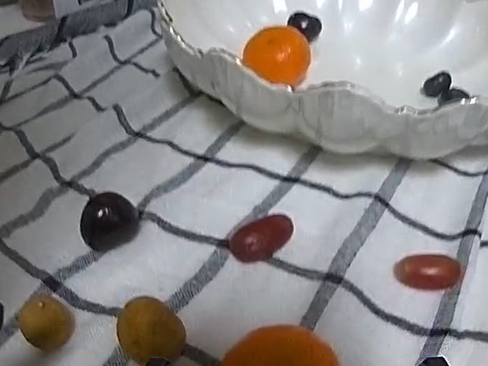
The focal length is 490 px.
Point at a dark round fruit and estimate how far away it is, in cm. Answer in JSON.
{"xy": [111, 221], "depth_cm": 21.4}
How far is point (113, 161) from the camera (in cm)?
27.1
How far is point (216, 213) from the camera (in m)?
0.247
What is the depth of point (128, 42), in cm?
38.1
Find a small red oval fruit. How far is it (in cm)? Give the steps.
Position in the image: (417, 270)
Edges: (393, 272), (461, 272)
Size in the image = 461 − 393 = 68 px
True size ≈ 3.2 cm
Depth = focal length × true size ÷ size in the image = 490 × 3.2 ÷ 68 = 23.1 cm
